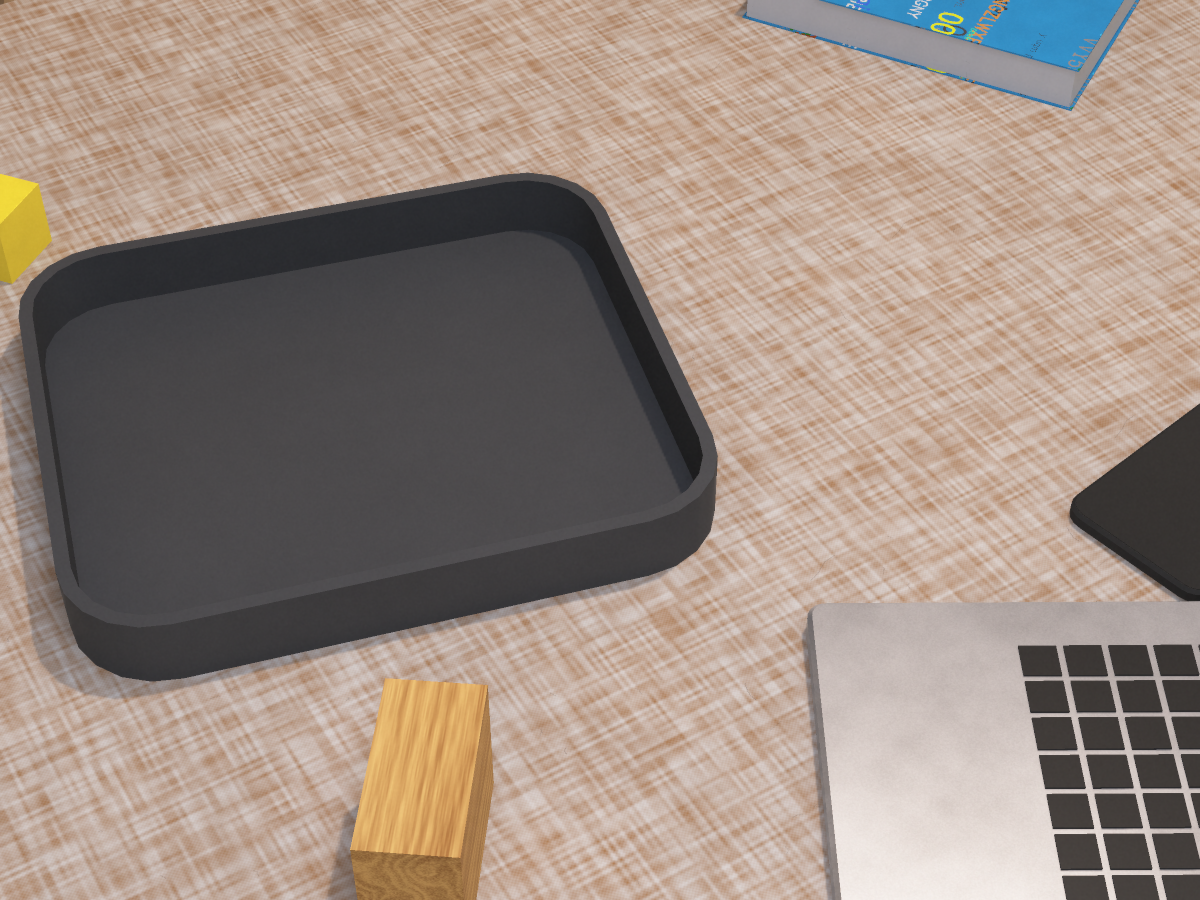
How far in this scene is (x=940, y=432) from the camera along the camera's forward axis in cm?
98.8

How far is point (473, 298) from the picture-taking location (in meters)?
1.053

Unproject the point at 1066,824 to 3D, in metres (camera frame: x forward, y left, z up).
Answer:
(0.813, -0.182, -0.146)

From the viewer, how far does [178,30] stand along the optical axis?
1.230m

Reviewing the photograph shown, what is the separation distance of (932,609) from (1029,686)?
5.5cm

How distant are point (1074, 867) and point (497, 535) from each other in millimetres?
292

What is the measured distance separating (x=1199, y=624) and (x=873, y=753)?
0.160 metres

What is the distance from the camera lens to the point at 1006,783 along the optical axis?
0.828m

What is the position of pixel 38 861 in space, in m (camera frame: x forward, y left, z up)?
(0.817, 0.220, -0.161)

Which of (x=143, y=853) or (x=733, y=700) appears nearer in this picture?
(x=143, y=853)

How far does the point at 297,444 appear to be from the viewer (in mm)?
978

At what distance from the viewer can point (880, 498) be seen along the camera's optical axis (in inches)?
37.67

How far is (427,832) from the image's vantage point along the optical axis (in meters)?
0.751

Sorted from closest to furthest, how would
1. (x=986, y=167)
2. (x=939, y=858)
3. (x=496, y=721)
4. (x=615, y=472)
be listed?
1. (x=939, y=858)
2. (x=496, y=721)
3. (x=615, y=472)
4. (x=986, y=167)

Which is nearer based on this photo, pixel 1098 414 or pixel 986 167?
pixel 1098 414

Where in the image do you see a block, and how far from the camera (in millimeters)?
(425,794), 763 millimeters

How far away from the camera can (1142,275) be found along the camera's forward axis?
106.9 cm

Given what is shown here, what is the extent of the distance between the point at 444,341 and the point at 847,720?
30.0cm
